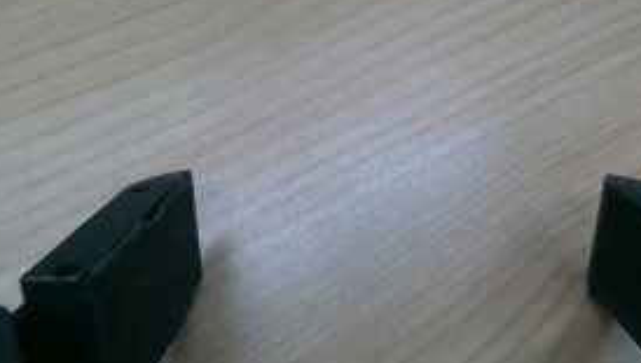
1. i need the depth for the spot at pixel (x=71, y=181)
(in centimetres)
11.8 cm from the camera.
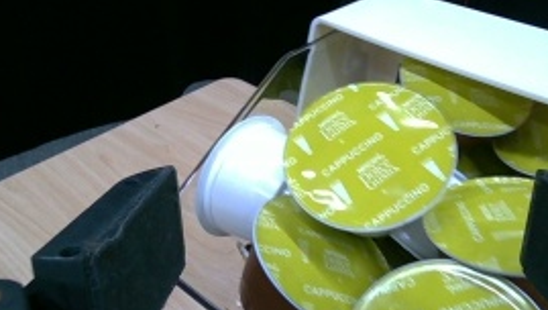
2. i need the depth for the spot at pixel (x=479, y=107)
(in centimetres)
15.9 cm from the camera.
